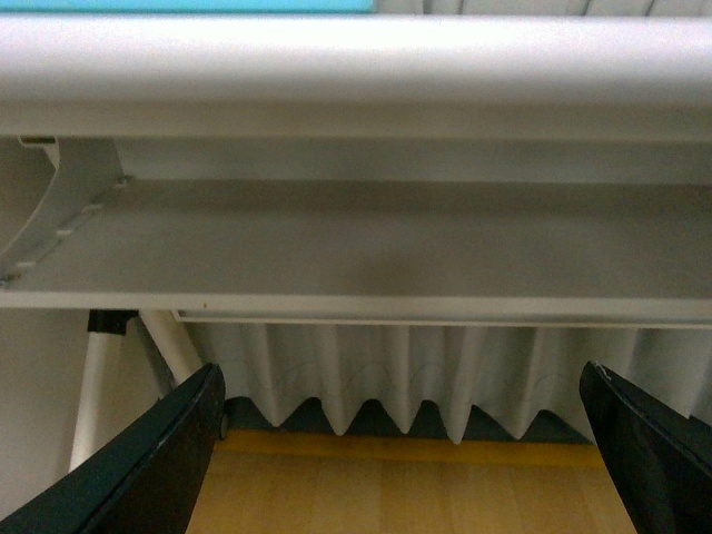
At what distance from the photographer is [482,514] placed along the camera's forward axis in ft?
2.423

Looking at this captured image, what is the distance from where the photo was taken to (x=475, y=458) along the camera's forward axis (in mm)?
798

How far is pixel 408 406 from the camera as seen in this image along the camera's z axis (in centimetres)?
82.5

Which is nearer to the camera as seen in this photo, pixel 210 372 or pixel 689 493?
pixel 689 493

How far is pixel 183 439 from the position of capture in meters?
0.080

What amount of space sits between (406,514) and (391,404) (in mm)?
185

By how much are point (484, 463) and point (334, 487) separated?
272 millimetres

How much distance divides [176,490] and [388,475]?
0.781 m

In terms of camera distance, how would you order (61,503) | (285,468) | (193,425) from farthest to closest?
(285,468) → (193,425) → (61,503)

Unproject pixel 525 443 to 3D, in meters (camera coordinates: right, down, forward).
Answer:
(0.312, 0.312, 0.810)

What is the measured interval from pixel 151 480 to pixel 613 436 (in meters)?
0.086

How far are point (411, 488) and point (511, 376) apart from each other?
0.904 feet

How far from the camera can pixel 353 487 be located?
0.775 metres

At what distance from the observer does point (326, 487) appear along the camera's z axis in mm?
775

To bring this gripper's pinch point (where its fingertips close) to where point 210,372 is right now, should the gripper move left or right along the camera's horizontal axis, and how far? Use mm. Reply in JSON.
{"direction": "left", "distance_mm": 39}

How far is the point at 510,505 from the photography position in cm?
74.7

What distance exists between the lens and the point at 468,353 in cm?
77.5

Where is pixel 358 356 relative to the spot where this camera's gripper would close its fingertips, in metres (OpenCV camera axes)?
(-0.003, 0.132, 0.720)

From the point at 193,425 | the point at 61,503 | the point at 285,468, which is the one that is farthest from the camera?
the point at 285,468

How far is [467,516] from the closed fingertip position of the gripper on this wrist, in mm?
764

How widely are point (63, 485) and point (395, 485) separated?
79.6 cm

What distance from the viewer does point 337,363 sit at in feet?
2.621

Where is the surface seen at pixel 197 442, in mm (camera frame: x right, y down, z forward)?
(-31, 33, 86)

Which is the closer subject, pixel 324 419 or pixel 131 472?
pixel 131 472

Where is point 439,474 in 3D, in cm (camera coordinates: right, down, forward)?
(15.0, 35.7, 78.5)

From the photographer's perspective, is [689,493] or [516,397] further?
[516,397]

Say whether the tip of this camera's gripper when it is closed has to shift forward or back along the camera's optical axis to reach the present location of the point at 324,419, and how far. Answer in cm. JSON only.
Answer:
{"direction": "forward", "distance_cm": 74.7}
